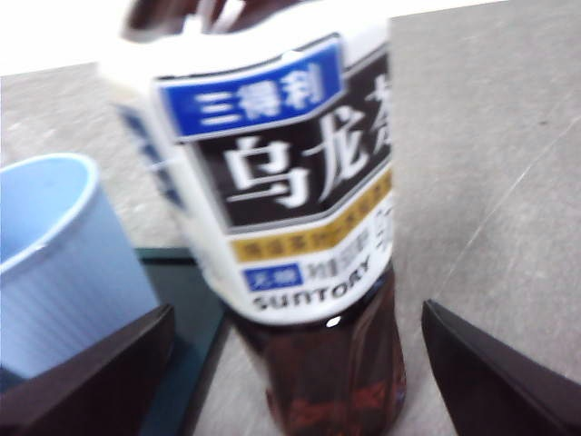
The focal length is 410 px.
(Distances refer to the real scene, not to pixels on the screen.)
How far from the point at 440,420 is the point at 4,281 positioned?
7.02 inches

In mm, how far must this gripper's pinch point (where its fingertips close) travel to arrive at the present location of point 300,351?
12

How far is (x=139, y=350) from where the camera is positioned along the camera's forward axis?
0.10 metres

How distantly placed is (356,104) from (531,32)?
18.42 inches

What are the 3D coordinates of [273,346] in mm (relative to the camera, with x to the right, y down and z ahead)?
(-7, 40, 125)

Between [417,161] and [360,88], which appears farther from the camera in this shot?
[417,161]

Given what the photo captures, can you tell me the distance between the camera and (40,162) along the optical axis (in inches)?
7.65

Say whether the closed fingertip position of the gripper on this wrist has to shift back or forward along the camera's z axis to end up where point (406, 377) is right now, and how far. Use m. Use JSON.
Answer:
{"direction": "forward", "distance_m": 0.070}

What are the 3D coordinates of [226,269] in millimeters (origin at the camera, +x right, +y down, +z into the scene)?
(-18, 13, 105)

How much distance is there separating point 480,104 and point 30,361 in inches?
14.42

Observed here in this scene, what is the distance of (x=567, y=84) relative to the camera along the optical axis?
1.159 feet

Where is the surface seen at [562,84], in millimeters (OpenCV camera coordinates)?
(229, -115, 355)

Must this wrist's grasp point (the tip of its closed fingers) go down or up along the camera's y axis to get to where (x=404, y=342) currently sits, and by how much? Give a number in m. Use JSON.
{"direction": "down", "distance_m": 0.034}

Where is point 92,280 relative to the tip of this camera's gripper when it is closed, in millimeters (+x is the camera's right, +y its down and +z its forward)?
(-82, -5, 39)

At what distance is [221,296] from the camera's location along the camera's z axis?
0.12m

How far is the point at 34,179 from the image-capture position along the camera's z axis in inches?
7.80

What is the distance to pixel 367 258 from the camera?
0.11 m

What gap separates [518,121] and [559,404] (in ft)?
1.01

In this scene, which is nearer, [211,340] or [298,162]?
[298,162]

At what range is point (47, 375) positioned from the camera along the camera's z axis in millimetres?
82

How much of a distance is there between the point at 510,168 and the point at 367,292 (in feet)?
0.72

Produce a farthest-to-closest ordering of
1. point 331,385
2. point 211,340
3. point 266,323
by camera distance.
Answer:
point 211,340, point 331,385, point 266,323

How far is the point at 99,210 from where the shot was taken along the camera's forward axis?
0.16 metres

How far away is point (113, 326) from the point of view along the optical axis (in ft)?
0.59

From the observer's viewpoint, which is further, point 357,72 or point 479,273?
point 479,273

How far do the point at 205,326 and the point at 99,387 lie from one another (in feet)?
0.50

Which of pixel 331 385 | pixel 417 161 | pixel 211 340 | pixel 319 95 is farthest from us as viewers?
pixel 417 161
